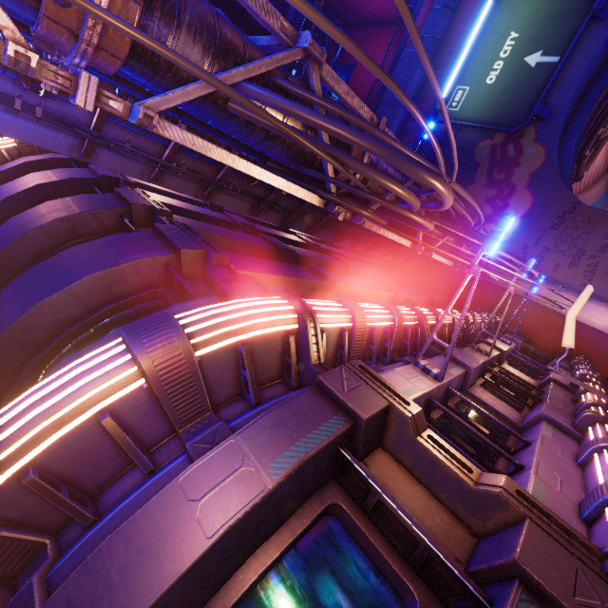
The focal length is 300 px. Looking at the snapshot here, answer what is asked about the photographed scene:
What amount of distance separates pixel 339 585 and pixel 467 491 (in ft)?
4.94

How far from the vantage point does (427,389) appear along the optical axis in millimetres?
5402

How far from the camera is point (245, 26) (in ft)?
208

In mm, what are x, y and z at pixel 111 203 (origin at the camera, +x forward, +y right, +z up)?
(7797, -4934, 2571)

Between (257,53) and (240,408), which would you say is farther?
(257,53)

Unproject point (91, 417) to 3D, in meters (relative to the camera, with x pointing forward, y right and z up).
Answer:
(3.05, -2.13, -1.14)

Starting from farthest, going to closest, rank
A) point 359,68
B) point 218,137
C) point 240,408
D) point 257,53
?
point 359,68
point 218,137
point 257,53
point 240,408

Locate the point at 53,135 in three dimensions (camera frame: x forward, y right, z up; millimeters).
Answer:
(6480, -5336, 3595)

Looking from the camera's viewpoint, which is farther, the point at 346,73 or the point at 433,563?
the point at 346,73

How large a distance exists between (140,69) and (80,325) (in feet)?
13.1

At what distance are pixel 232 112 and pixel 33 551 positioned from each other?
586cm

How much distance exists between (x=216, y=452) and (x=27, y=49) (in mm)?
4045

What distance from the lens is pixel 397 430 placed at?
3.53 meters

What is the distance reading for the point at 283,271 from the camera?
8992mm

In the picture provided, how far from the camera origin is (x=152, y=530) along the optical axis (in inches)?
99.6

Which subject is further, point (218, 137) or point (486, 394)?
point (486, 394)

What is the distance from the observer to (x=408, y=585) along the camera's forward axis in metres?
2.63

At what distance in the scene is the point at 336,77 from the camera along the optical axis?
17.4 ft

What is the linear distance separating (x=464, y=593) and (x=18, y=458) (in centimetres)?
417

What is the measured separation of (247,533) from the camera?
262 cm

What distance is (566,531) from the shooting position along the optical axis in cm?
274

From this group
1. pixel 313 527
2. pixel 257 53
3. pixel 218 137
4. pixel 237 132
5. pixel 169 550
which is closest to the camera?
pixel 169 550

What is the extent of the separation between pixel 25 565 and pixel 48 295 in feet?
12.0
